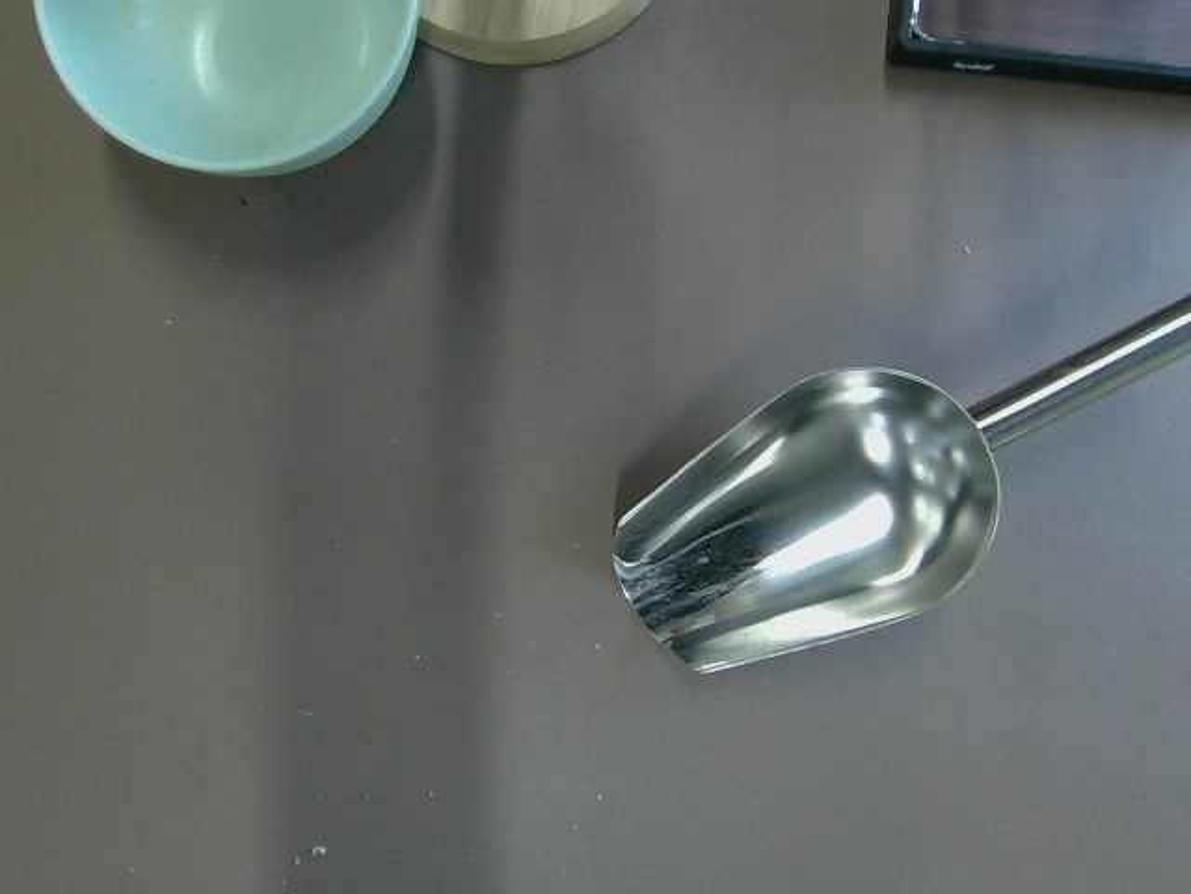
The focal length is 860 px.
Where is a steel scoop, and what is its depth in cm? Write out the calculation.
Position in the image: (838, 513)
Edges: (884, 370), (948, 593)
Span in the image = sqrt((948 - 884)**2 + (593 - 370)**2) = 232 px
True span ~ 8.7 cm
Depth = focal length * true span / span in the image = 860 * 8.7 / 232 = 32.2 cm
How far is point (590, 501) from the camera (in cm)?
35.9
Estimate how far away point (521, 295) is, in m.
0.358
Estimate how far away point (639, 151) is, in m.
0.358
